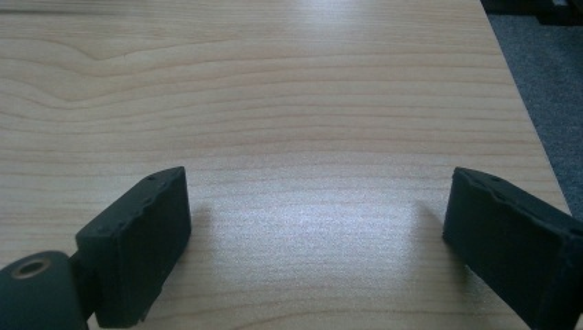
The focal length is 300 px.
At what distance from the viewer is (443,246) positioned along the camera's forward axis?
103 millimetres

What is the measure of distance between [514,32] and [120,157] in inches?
47.91

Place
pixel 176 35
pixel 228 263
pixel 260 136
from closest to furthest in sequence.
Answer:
pixel 228 263
pixel 260 136
pixel 176 35

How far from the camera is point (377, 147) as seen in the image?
120 mm

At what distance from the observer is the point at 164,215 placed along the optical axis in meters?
0.07

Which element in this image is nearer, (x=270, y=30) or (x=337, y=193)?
(x=337, y=193)

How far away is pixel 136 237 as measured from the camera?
63mm

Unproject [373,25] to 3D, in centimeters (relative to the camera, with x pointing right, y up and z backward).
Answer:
(4.2, 7.1, -15.2)

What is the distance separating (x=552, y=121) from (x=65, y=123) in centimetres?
104.0

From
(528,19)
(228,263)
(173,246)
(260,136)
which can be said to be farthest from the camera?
(528,19)

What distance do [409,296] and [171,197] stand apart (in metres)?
0.08

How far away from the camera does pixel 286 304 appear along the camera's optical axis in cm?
9.4

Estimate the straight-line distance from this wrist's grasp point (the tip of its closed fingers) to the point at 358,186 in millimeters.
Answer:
17

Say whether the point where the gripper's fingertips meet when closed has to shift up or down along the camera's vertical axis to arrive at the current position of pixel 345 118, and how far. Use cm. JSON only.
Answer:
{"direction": "up", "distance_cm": 2.6}

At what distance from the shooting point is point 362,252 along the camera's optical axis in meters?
0.10

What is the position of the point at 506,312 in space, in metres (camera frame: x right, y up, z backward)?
(0.068, -0.047, -0.093)

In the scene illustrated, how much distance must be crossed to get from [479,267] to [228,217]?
77mm

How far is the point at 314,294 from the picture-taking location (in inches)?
3.75

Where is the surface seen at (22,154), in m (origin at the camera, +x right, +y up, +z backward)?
(-0.105, 0.004, -0.116)

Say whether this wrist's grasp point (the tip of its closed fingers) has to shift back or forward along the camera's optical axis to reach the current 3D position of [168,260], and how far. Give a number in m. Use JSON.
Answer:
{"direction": "back", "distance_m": 0.036}

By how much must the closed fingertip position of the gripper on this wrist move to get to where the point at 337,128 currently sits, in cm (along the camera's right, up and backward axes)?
(1.0, 2.2, -1.2)

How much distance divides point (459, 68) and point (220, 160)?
118 mm

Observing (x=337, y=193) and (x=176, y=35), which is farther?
(x=176, y=35)

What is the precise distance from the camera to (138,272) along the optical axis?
0.209 feet

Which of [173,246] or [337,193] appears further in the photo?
[337,193]

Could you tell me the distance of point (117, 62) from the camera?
0.456 feet

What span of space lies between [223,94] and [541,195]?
13.2 centimetres
